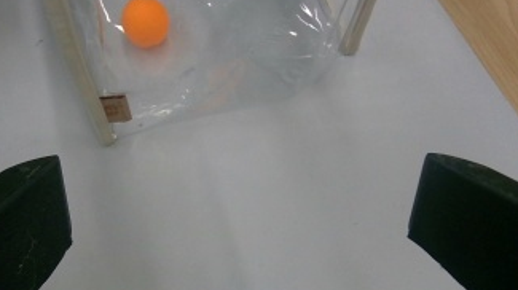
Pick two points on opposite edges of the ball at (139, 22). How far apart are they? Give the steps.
True size ≈ 4.0 cm
Endpoints: (121, 22), (169, 22)
Apparent size = 169 − 121 = 48 px
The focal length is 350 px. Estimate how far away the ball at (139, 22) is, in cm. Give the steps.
Distance from the camera = focal length × true size / apparent size = 350 × 4.0 / 48 = 29.2 cm
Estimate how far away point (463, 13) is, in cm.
34.2
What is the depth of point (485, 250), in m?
0.070
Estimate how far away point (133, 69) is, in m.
0.310
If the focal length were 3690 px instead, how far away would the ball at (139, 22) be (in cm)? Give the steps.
Distance from the camera = focal length × true size / apparent size = 3690 × 4.0 / 48 = 307.5 cm
